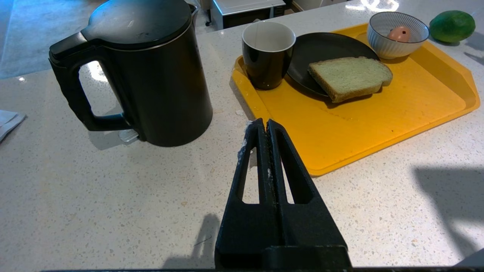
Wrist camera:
Distance (the kettle at pixel (137, 37), the egg at pixel (399, 35)) (m) = 0.513
nearer to lens (the kettle at pixel (137, 37) / the bread at pixel (352, 78)) = kettle
farther from lens, the black plate at pixel (320, 46) or the yellow tray at pixel (340, 132) = black plate
